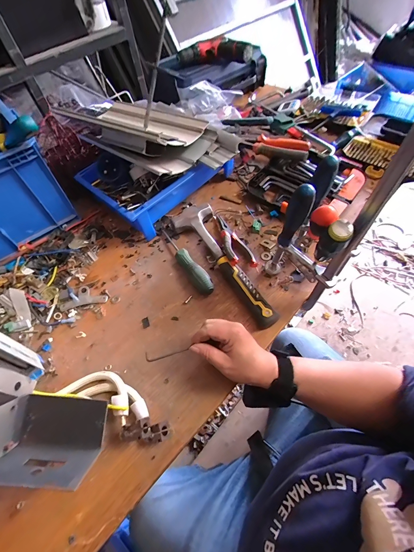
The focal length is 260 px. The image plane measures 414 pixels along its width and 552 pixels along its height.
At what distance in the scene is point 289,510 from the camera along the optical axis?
0.284m

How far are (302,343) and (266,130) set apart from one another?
0.555m

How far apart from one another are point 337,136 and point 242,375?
2.183 ft

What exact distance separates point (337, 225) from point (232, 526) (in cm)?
49.1

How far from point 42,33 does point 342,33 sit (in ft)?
7.408

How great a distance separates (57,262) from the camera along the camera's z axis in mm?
524

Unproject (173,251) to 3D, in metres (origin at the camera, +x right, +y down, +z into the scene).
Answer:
(-0.069, -0.050, 0.531)

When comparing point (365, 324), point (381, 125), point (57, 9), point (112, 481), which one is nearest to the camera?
point (112, 481)

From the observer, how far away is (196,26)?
128.8 centimetres

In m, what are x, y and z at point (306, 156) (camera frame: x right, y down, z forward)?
(0.227, -0.272, 0.582)

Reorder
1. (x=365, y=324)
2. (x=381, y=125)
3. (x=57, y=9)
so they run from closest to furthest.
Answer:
(x=381, y=125)
(x=57, y=9)
(x=365, y=324)

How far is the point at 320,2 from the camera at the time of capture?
5.734ft

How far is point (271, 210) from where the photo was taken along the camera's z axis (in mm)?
555

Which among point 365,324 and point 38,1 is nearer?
point 38,1

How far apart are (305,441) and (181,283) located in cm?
31.8

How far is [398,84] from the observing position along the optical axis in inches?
54.10

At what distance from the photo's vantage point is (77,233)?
1.891ft

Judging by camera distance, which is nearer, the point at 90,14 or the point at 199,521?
the point at 199,521

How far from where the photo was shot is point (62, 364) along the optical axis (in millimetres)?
420

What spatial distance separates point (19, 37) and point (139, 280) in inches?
28.66

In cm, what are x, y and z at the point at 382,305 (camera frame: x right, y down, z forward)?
(75.5, 12.6, 109.7)

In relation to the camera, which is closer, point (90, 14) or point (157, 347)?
point (157, 347)

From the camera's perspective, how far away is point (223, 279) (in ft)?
1.604
